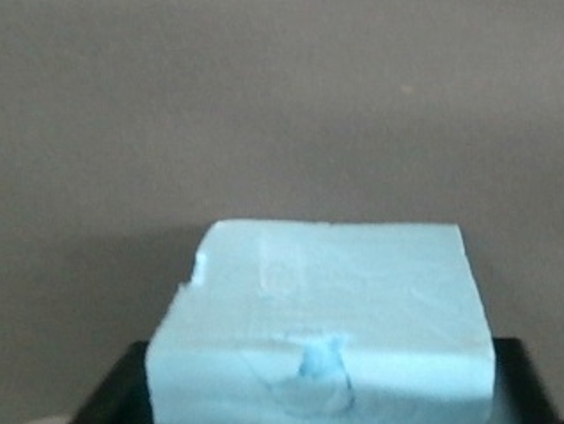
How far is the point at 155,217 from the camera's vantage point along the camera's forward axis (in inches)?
6.89

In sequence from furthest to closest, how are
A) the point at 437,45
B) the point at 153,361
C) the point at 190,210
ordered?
the point at 190,210, the point at 437,45, the point at 153,361

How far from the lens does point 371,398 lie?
128 mm

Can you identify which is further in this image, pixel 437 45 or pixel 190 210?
pixel 190 210

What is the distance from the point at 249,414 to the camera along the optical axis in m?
0.131

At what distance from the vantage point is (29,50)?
0.537 feet

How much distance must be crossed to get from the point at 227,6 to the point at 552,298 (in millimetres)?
107

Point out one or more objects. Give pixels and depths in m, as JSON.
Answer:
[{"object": "light blue block", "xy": [321, 385], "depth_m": 0.128}]

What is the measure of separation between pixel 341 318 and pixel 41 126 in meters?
0.087

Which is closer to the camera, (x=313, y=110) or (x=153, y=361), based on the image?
(x=153, y=361)

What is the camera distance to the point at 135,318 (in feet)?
0.614

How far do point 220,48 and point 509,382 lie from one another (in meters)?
0.094

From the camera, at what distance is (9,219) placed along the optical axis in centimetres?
18.1

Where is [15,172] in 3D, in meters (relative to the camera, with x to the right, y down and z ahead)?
(-0.064, -0.010, 0.176)

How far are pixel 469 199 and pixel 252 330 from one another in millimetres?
64

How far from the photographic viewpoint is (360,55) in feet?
0.503

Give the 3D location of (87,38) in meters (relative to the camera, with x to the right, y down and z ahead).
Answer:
(-0.044, -0.040, 0.160)

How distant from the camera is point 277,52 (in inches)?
6.12
